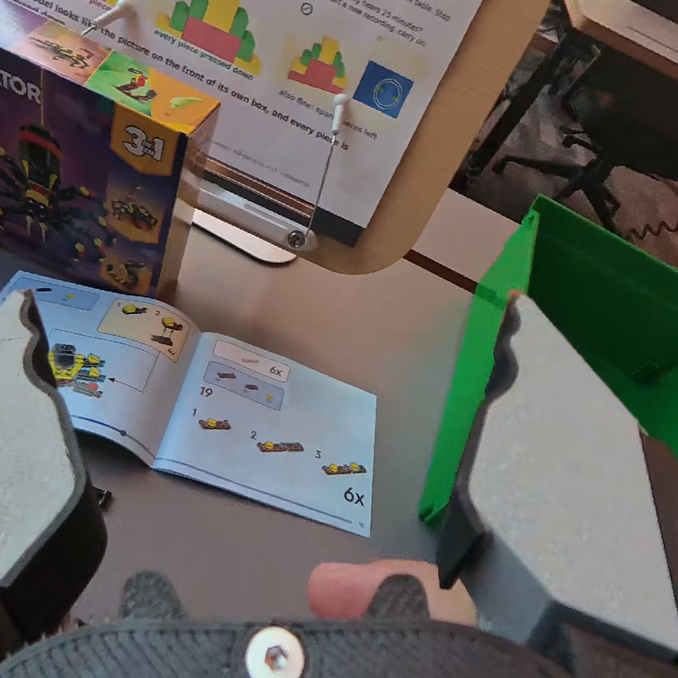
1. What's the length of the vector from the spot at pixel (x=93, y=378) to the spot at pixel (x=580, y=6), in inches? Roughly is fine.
67 inches
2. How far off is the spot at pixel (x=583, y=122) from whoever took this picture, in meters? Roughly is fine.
2.11 meters
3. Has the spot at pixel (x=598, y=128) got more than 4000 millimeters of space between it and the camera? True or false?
false
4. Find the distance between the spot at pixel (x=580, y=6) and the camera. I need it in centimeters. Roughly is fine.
143 centimeters
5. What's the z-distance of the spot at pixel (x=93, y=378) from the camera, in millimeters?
258 millimeters
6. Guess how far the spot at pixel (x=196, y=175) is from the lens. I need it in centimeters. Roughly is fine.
27 centimeters
